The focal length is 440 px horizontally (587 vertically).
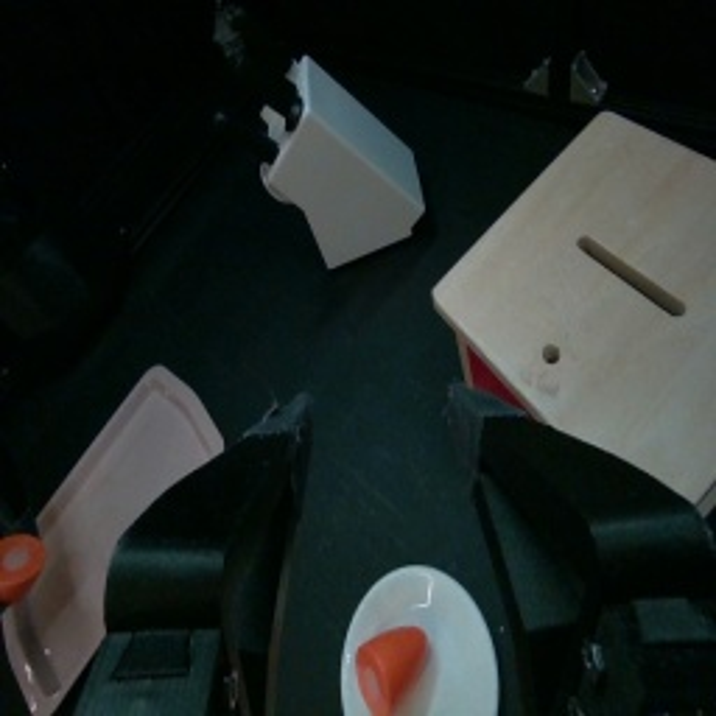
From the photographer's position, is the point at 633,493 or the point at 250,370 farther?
the point at 250,370

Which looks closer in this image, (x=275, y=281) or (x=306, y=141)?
(x=306, y=141)

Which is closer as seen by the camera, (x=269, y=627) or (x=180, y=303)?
(x=269, y=627)

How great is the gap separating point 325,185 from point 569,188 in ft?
0.708

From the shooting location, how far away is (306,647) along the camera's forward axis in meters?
0.311

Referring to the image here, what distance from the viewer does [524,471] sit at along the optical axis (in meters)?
0.094

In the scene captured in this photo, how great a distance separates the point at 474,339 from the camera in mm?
259

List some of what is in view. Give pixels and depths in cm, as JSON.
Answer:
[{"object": "white plate", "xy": [448, 622], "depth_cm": 28.0}]

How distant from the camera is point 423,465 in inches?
13.28

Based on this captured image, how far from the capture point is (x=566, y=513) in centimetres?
7.8

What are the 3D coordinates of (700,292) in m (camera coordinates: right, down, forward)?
(0.176, -0.026, 0.223)

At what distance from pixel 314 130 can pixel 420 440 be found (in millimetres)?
219

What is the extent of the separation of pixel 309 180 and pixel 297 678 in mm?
310

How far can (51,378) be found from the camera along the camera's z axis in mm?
601

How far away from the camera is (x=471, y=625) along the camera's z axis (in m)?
0.272

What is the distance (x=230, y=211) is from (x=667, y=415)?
1.795 ft

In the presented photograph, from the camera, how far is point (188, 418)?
45.1 cm

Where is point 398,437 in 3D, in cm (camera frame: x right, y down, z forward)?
(3.3, 4.7, 35.6)
